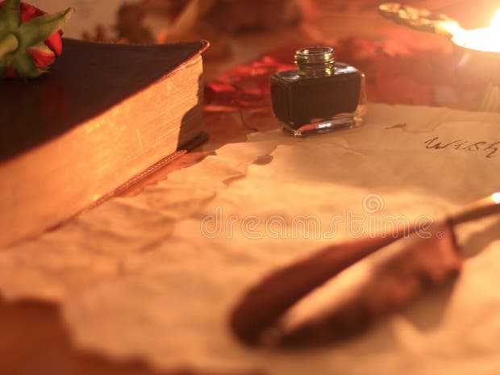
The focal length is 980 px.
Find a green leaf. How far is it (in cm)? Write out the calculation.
Pixel: (43, 27)
Edge pixels: (20, 40), (73, 10)
Span in pixels = sqrt((73 - 20)^2 + (40 - 10)^2) = 61 px
Real span: about 2.9 cm
Depth = focal length * real span / span in pixels = 980 * 2.9 / 61 = 46.6 cm
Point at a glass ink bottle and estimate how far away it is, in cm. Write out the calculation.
Pixel: (318, 93)
Edge pixels: (271, 97), (364, 89)
Span in pixels = sqrt((364 - 271)^2 + (97 - 89)^2) = 93 px
Real span: about 4.8 cm
Depth = focal length * real span / span in pixels = 980 * 4.8 / 93 = 50.6 cm
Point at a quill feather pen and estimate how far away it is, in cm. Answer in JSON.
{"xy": [377, 287], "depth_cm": 36.0}
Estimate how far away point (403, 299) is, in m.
0.36
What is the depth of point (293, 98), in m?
0.49
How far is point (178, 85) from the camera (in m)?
0.48
